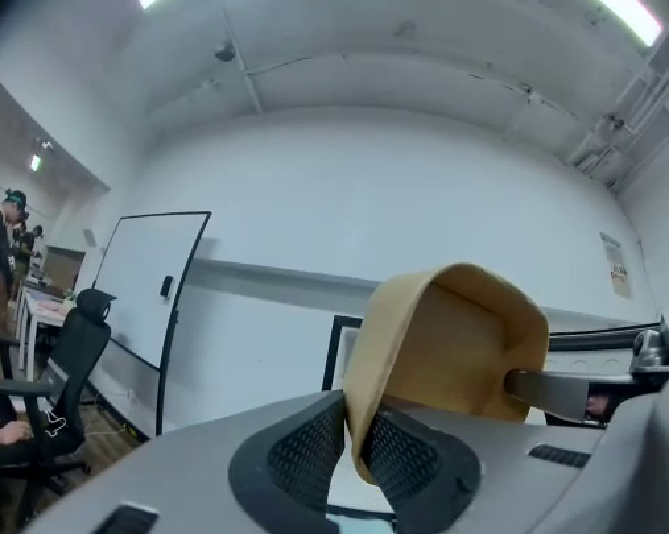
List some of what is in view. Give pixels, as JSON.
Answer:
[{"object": "whiteboard", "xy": [145, 302]}]

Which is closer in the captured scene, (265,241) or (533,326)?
(533,326)

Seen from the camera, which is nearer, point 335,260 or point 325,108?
point 335,260

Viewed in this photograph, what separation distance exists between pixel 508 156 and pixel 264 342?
7.074 ft

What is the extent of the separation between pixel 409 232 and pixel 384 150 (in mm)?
660

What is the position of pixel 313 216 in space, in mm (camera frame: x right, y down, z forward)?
(-117, -276, 1094)

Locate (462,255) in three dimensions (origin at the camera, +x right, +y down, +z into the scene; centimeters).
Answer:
(65.0, -7.4, 90.1)

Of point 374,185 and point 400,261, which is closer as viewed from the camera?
point 400,261

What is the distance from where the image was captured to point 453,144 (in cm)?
121.3

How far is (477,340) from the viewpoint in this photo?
0.384 ft

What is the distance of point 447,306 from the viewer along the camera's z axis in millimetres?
120

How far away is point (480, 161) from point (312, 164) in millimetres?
1174

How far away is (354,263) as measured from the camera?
95.8cm

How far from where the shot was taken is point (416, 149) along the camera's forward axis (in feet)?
3.986

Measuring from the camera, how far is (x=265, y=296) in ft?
3.594

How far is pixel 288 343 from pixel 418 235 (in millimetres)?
885

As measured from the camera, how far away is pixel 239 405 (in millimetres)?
912

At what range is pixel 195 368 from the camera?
3.337 feet
